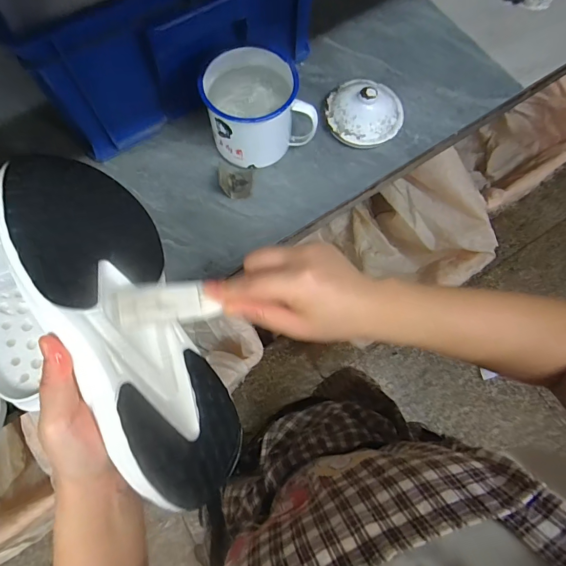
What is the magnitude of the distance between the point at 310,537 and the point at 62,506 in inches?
6.67

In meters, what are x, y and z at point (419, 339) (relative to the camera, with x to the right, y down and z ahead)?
(0.111, 0.046, 0.310)

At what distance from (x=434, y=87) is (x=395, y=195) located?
0.51m

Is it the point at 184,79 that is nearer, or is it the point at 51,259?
the point at 51,259

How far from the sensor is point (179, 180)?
485 mm

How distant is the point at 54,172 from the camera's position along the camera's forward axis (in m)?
0.29

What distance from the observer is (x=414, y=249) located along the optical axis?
3.689ft

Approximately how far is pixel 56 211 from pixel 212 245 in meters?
0.20

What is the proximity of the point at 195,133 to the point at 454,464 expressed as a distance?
1.560 ft

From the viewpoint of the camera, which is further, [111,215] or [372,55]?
[372,55]

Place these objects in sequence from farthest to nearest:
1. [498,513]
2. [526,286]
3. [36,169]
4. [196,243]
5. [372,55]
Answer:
[526,286] > [372,55] > [196,243] > [36,169] > [498,513]

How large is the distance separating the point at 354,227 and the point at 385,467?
929 millimetres

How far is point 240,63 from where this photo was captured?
0.44 metres

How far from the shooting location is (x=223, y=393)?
11.80 inches

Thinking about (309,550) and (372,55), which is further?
(372,55)

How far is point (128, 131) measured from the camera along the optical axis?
1.573ft

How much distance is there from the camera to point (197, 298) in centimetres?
28.3

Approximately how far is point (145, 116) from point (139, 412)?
1.229 feet

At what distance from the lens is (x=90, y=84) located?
39.5 centimetres

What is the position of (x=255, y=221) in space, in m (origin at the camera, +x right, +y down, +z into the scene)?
(-0.034, -0.076, 0.472)

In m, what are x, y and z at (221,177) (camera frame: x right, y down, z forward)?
(-0.075, -0.129, 0.468)

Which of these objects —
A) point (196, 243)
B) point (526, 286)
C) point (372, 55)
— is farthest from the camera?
point (526, 286)

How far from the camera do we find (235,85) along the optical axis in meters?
0.45
